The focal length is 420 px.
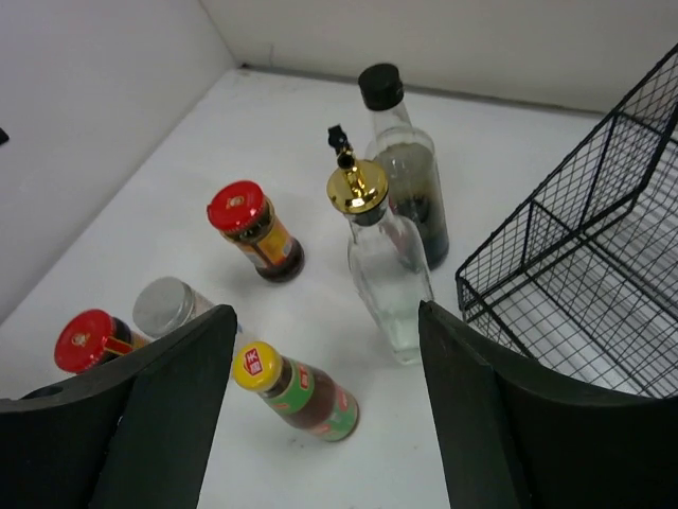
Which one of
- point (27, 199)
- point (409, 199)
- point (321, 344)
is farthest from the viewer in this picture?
point (27, 199)

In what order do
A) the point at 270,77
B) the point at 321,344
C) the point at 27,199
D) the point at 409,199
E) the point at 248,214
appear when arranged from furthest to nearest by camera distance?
the point at 270,77 → the point at 27,199 → the point at 321,344 → the point at 248,214 → the point at 409,199

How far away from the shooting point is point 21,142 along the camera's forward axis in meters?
0.64

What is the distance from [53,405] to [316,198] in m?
0.55

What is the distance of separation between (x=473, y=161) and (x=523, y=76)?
141 mm

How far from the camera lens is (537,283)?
43.6 cm

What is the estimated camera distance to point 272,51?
798mm

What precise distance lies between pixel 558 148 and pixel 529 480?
0.54 meters

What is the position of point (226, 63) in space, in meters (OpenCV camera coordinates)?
(-0.243, -0.411, 0.880)

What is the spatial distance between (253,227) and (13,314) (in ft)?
1.63

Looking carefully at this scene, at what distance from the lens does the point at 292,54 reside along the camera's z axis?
0.78 metres

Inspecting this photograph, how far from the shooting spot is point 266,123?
0.73 metres

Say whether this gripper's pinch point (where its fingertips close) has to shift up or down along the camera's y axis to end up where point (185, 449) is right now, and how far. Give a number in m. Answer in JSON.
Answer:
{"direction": "down", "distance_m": 0.028}

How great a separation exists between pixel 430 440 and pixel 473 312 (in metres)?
0.14

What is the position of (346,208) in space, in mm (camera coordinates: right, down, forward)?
(3, -29, 246)

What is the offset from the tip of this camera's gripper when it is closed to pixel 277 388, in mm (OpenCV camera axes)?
(-40, 73, 145)

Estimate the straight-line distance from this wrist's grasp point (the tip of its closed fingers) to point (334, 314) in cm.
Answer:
34.8

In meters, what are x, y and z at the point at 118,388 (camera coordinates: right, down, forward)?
(-0.041, 0.024, 0.077)

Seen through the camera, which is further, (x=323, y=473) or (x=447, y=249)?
(x=447, y=249)

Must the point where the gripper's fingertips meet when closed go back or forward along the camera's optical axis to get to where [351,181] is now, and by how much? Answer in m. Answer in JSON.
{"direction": "forward", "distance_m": 0.093}

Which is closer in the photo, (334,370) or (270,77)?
(334,370)

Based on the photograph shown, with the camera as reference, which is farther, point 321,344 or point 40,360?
point 40,360

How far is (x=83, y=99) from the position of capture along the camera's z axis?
0.69m

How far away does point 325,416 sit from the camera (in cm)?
35.3

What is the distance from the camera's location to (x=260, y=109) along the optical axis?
75.6cm

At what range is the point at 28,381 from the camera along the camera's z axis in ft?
1.91

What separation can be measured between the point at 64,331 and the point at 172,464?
41.4cm
